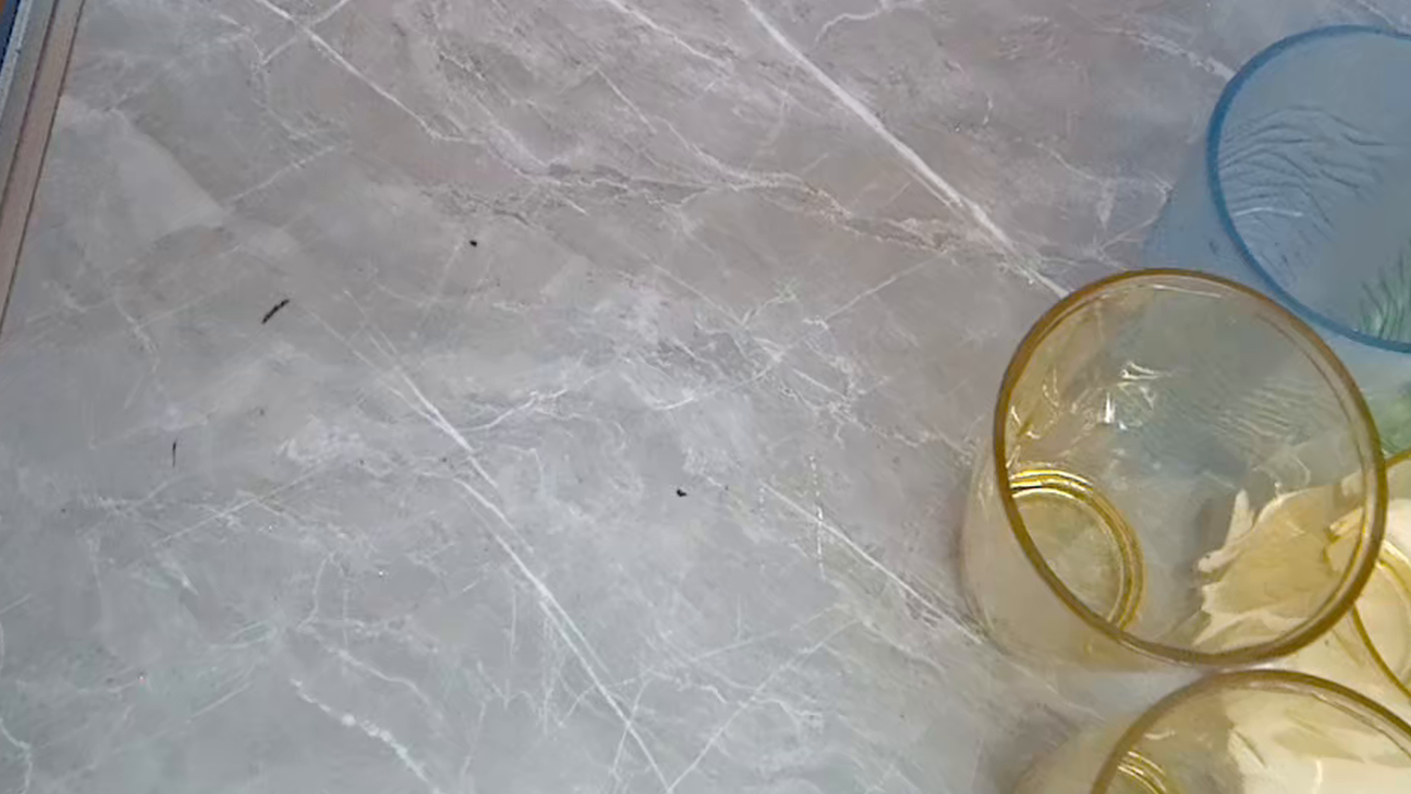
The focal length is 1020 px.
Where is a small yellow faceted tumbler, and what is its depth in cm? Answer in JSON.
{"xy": [1242, 475], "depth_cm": 26.7}
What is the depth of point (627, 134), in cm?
41.8
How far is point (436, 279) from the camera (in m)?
0.398
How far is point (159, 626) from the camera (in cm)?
35.4
